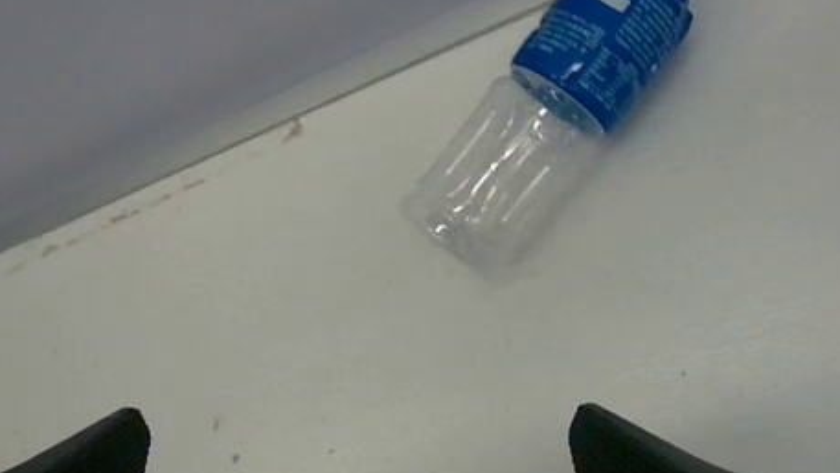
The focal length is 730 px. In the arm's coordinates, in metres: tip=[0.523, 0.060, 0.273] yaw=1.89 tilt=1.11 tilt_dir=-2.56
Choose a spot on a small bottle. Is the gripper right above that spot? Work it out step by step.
Small bottle: pixel (601, 41)
Where the gripper would land: (592, 429)
Offset right in the image ≈ 0.025 m
Offset up in the image ≈ 0.175 m
Image right, in the arm's axes = (cos(yaw), sin(yaw)) = (cos(1.89), sin(1.89)) = (-0.314, 0.949)
Image up, in the arm's axes = (-sin(yaw), cos(yaw)) = (-0.949, -0.314)
Move = offset right × image right + offset up × image up = 0.025 × (-0.314, 0.949) + 0.175 × (-0.949, -0.314) = (-0.174, -0.031) m
New position = tip + move = (0.523, 0.060) + (-0.174, -0.031) = (0.349, 0.029) m
Distance to move = √((-0.174)² + (-0.031)²) = 0.177 m
Lined up (within 0.02 m)? 0.177 ≥ 0.02, so no
